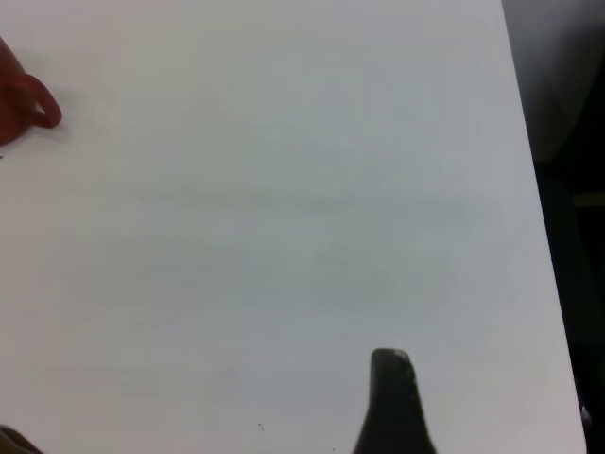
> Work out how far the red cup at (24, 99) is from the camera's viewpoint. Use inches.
Around 20.5in
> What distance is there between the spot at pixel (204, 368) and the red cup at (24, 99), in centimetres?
Around 29.2cm
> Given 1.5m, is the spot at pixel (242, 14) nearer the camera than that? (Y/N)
Y
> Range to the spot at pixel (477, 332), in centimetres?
Around 48.5cm
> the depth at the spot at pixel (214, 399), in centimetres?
Around 44.7cm
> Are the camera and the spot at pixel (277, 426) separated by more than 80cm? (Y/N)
N
